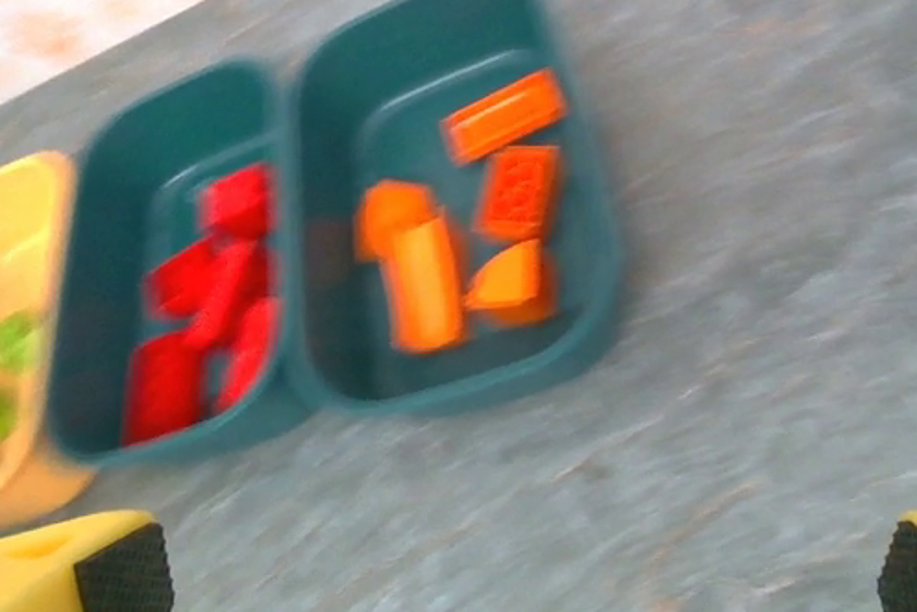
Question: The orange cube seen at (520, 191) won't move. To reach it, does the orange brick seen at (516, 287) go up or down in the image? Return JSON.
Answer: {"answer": "up"}

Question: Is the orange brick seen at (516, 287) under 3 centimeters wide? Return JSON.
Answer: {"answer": false}

